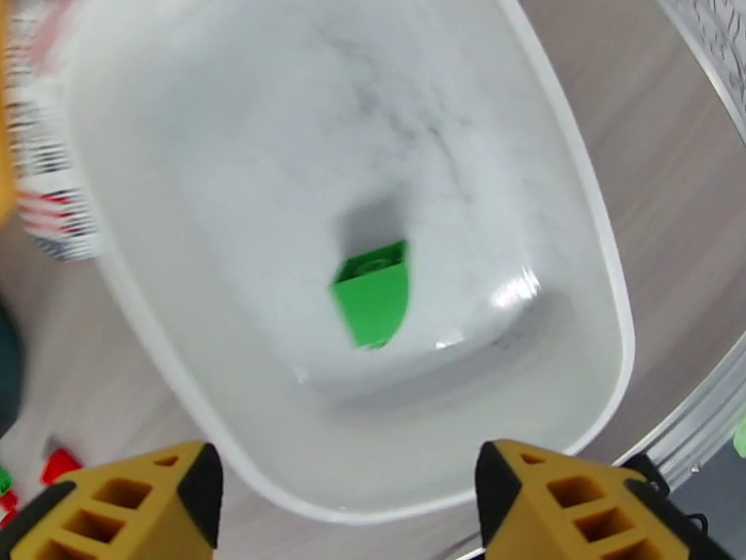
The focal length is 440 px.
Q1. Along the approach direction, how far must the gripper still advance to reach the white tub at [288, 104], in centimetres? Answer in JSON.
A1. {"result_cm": 13.1}

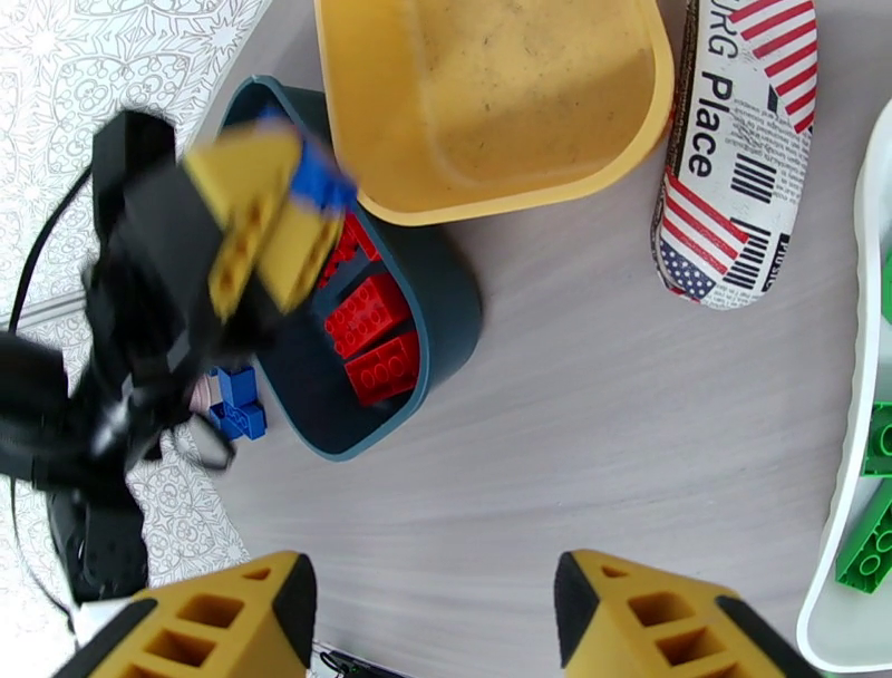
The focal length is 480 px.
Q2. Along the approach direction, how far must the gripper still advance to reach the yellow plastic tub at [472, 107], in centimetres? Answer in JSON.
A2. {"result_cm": 20.4}

